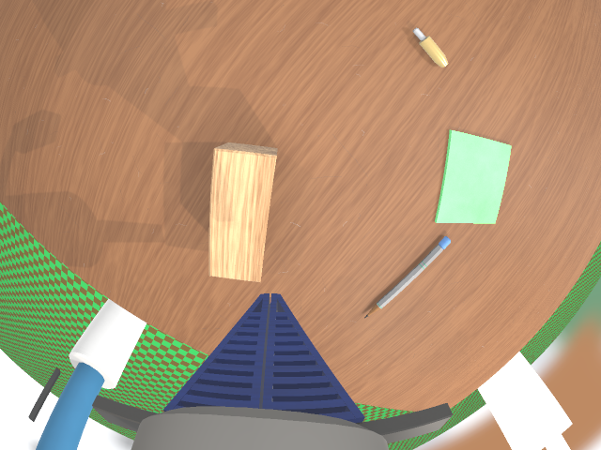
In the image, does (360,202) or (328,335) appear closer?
(360,202)

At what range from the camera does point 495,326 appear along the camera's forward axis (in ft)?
0.970

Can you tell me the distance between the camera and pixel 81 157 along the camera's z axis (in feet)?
0.530

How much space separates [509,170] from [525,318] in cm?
30.9

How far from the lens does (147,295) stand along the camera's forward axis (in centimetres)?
22.0

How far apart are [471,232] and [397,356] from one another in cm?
18.4

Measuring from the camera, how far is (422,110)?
17.3 centimetres

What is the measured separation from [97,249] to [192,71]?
0.190 metres

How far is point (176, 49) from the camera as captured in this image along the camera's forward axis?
14.1 centimetres

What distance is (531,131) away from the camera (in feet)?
0.596

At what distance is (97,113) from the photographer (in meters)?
0.150

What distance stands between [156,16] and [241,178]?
6.13 inches

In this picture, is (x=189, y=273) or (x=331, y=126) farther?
(x=189, y=273)

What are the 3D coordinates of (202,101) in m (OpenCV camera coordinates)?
(-0.071, -0.089, 0.160)

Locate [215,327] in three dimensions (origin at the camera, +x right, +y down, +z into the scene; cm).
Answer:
(-8.8, 10.7, 24.1)

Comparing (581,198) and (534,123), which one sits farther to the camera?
(581,198)

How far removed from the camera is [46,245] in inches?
7.42
